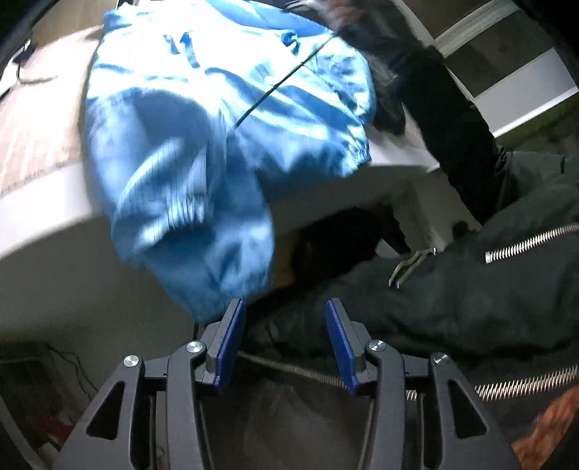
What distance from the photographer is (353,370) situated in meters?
0.066

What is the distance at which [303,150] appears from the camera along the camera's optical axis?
26.8 centimetres

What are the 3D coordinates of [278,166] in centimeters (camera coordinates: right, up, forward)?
(-1.0, 9.3, 25.6)

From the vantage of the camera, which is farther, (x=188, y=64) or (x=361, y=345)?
(x=188, y=64)

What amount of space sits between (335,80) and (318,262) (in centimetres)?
50.4

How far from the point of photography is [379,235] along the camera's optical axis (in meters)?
0.753

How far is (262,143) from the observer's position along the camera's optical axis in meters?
0.244

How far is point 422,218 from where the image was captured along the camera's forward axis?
29.73 inches

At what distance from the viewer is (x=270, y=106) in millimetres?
263

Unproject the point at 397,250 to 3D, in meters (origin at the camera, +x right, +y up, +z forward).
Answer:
(0.427, -0.026, 0.783)

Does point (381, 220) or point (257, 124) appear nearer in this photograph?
point (257, 124)

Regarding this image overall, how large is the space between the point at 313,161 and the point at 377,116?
29.1 centimetres

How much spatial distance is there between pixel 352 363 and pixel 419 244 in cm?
88.9

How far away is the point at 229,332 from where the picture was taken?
0.084m

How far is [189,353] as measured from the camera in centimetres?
6.8

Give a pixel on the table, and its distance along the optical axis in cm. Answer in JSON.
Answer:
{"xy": [398, 159], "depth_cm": 43.6}

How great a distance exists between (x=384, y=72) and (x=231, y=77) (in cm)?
39.2

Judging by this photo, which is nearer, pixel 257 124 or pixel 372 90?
pixel 257 124

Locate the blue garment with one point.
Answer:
(217, 145)
